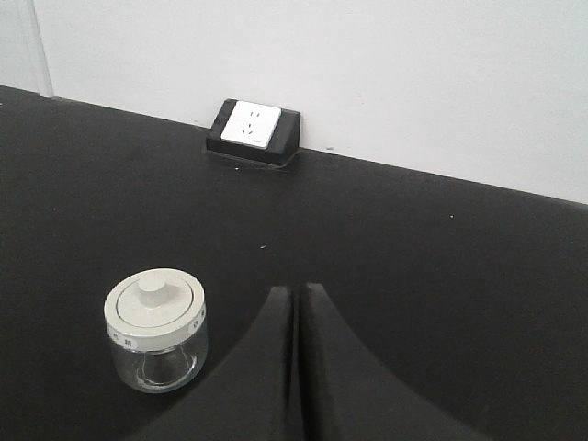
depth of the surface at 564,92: 64.7 centimetres.
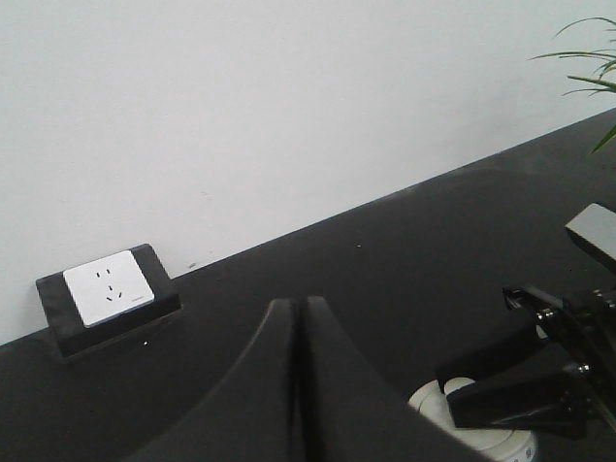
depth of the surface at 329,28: 74.9 centimetres.
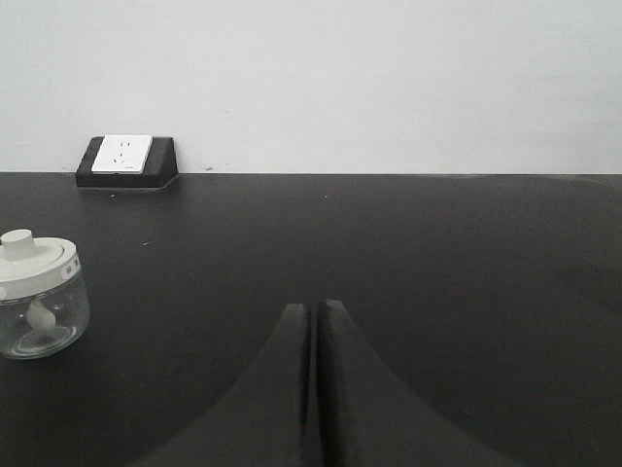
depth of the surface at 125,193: 79.9 centimetres.
